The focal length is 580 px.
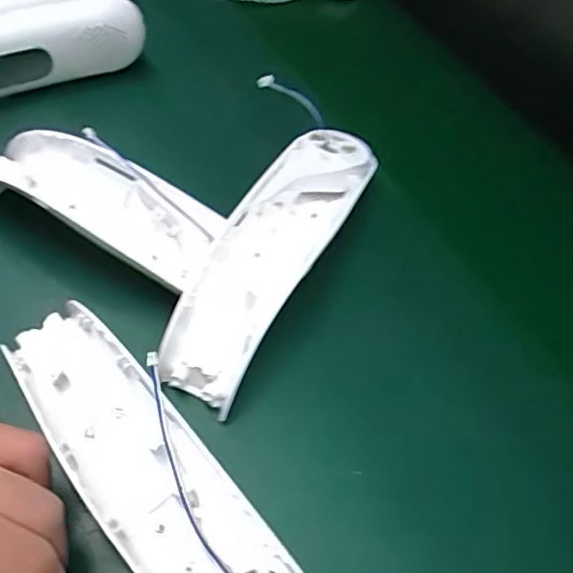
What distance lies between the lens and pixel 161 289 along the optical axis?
0.302 m

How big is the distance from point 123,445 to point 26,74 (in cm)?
27.8

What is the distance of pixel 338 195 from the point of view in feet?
1.173

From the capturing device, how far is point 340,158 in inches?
13.83

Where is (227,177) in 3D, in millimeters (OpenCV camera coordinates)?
(-52, -94, 504)

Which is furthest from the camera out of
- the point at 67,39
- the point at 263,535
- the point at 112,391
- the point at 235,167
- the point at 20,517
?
the point at 235,167

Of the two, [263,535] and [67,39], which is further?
[67,39]

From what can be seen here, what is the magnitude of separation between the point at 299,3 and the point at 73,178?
0.302 metres

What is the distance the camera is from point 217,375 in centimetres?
28.1

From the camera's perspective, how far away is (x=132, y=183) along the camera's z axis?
0.319 metres

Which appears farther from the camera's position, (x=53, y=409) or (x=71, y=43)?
(x=71, y=43)

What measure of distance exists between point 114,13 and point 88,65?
40 millimetres

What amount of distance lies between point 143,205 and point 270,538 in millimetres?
189

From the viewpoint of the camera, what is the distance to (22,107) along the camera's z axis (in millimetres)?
397

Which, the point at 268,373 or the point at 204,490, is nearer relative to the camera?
the point at 204,490

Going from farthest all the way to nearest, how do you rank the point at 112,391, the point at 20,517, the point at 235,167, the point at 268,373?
the point at 235,167
the point at 268,373
the point at 112,391
the point at 20,517

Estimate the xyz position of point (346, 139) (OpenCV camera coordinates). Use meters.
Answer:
(0.036, -0.090, 0.367)

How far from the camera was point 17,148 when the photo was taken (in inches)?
13.33

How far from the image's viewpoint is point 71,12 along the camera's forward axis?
0.381 metres

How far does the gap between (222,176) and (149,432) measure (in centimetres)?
30.2

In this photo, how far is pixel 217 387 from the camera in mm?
282

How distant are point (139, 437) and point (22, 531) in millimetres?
66

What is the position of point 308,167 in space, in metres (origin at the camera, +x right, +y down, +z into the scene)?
(0.012, -0.069, 0.344)
